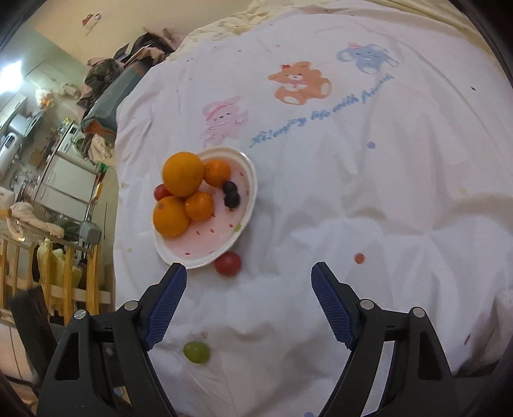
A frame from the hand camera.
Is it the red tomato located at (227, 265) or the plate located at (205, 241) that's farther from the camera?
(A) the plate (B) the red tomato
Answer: (A) the plate
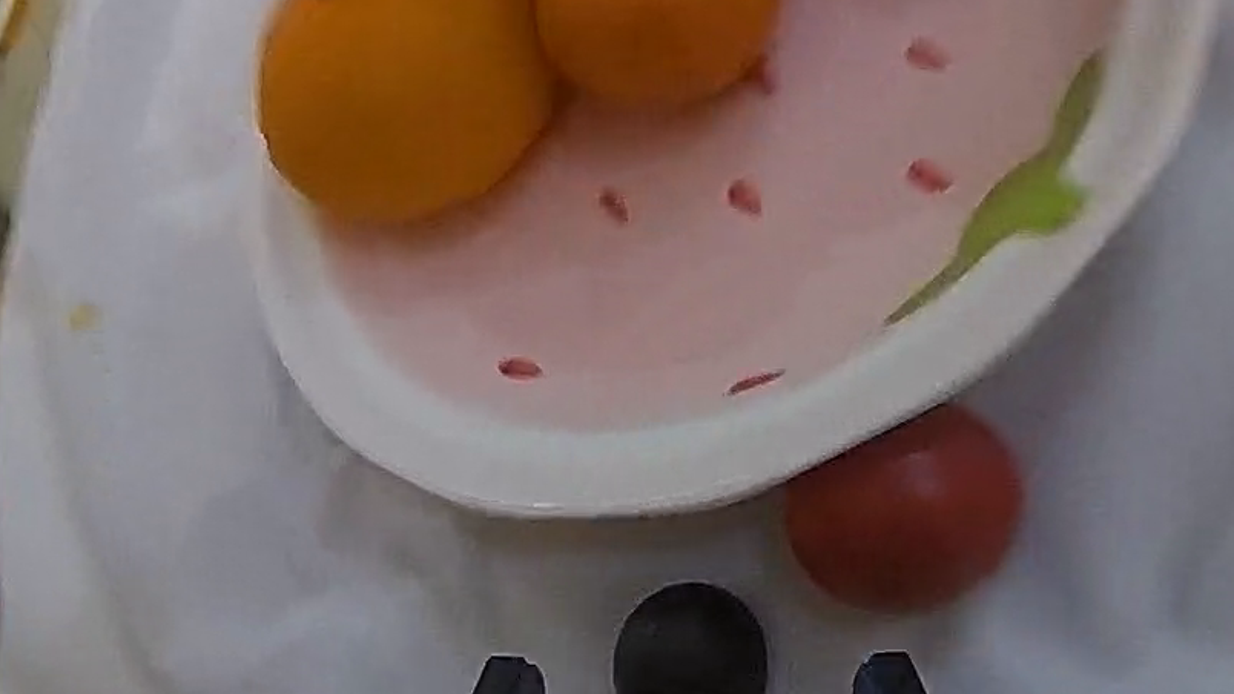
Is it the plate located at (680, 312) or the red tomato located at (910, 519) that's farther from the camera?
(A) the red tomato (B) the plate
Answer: (B) the plate
